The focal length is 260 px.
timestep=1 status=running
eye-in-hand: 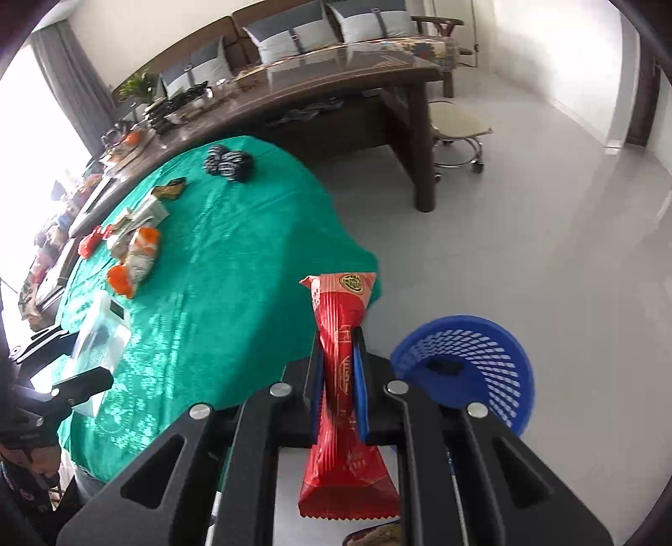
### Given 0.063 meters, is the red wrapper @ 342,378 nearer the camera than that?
no

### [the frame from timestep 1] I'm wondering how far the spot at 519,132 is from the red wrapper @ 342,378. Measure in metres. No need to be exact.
1.62

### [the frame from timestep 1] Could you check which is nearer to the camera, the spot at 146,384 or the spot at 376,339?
spot at 146,384

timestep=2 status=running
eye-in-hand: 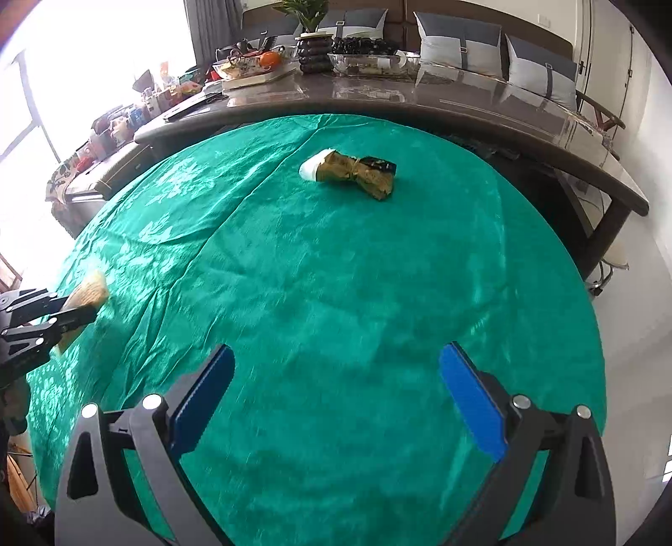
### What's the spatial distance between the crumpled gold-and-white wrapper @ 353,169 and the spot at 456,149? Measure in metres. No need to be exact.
0.18

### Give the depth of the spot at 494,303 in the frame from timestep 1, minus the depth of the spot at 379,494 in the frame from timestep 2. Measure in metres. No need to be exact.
0.52

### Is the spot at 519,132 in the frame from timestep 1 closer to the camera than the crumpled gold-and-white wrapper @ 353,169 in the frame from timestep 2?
no

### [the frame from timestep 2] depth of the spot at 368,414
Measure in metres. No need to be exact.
0.13

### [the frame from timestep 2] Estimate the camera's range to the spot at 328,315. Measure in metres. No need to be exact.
0.17

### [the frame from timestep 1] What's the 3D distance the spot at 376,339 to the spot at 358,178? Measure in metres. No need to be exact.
0.66

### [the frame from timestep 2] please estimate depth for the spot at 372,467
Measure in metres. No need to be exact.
0.11

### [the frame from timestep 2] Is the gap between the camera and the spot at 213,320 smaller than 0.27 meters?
yes

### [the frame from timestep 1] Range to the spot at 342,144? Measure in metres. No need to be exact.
0.90

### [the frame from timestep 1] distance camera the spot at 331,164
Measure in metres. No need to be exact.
1.08

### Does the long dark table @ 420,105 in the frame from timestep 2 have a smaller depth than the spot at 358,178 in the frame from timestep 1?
yes

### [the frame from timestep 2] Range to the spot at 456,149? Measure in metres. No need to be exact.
0.29

